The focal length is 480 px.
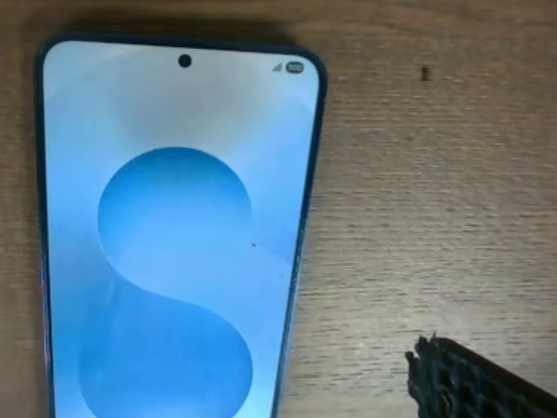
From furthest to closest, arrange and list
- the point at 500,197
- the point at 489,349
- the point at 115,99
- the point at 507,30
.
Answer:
the point at 489,349
the point at 500,197
the point at 507,30
the point at 115,99

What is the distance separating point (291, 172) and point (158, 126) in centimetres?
4.0

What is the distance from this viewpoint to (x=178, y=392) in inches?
6.30

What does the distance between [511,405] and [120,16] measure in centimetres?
12.0

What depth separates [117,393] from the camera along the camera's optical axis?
155 millimetres

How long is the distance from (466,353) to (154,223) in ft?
0.280

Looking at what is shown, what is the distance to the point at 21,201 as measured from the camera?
0.133m

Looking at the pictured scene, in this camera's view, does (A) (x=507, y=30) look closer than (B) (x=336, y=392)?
Yes

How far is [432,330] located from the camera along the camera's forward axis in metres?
0.187

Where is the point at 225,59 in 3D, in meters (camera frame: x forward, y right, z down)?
(0.127, -0.014, -0.040)

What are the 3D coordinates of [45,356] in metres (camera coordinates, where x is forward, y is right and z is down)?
(0.146, -0.075, 0.048)

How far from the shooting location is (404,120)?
0.155 metres

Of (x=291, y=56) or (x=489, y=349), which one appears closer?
(x=291, y=56)

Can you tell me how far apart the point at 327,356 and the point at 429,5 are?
121mm

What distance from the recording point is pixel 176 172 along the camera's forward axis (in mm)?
133

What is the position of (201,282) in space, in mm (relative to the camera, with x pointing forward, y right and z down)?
(148, -24, 23)

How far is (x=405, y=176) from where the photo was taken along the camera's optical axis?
0.531 ft

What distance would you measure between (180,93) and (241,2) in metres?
0.031

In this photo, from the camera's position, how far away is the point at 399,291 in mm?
177

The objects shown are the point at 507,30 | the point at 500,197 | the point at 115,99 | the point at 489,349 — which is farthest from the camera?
the point at 489,349

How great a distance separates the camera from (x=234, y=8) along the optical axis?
0.428 ft

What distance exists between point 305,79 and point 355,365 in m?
0.108
